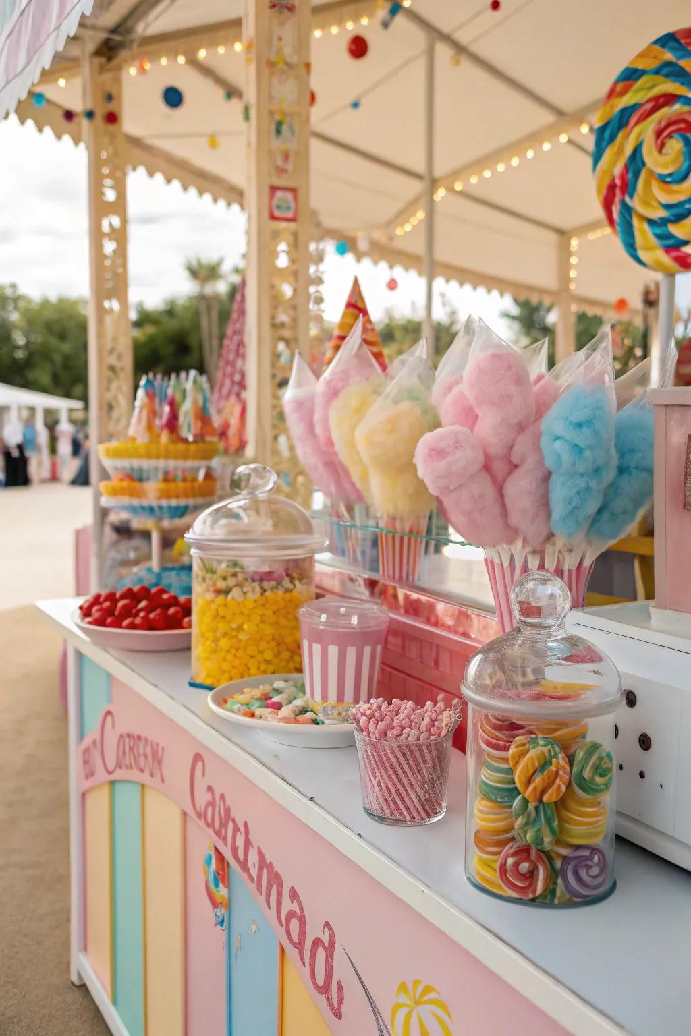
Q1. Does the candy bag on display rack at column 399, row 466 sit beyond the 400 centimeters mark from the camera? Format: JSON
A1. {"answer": false}

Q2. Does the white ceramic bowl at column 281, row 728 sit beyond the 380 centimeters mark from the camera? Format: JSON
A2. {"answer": false}

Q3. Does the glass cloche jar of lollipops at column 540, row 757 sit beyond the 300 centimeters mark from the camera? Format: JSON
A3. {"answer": false}

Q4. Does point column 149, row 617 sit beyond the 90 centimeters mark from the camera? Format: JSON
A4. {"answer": true}

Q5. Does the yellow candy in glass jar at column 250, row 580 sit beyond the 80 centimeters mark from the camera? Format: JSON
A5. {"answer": true}

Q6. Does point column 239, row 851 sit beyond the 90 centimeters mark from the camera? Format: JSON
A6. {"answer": true}

